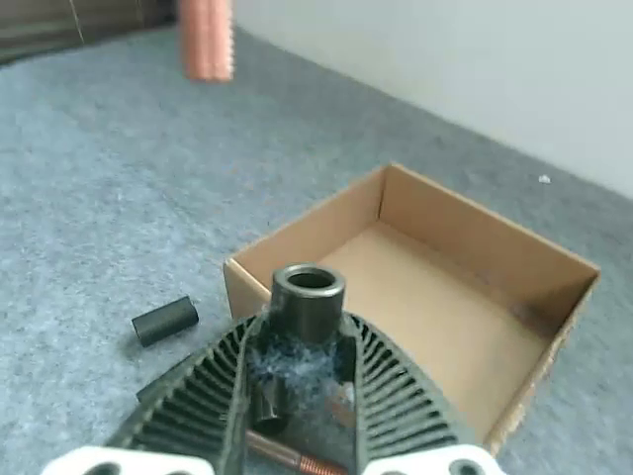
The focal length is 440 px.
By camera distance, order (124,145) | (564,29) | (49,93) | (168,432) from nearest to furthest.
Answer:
(168,432) < (564,29) < (124,145) < (49,93)

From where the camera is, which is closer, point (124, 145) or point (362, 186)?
point (362, 186)

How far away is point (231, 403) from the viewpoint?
0.295 ft

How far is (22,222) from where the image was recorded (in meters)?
0.329

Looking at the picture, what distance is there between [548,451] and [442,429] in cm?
18.6

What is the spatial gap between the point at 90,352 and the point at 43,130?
274mm

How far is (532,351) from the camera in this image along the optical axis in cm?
27.0

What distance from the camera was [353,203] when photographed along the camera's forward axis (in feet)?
1.021

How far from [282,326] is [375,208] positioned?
0.239m

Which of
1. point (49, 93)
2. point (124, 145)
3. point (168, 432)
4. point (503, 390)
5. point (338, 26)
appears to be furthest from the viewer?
point (338, 26)

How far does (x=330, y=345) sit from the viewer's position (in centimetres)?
11.0

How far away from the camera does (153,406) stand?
0.279ft

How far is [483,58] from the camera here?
0.432m

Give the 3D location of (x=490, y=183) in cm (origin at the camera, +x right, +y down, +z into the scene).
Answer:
(14.6, -4.9, 40.2)

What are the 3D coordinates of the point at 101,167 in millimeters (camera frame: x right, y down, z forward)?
(-194, -60, 385)

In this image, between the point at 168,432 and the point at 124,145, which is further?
the point at 124,145

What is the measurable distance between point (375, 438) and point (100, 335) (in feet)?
0.755

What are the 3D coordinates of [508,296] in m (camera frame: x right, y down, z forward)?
(0.121, 0.039, 0.300)

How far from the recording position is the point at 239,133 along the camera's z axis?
1.448 ft

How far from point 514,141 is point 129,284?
0.375 m

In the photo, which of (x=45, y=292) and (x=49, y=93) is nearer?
(x=45, y=292)

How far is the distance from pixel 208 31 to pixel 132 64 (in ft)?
1.764

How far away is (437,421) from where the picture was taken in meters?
0.084
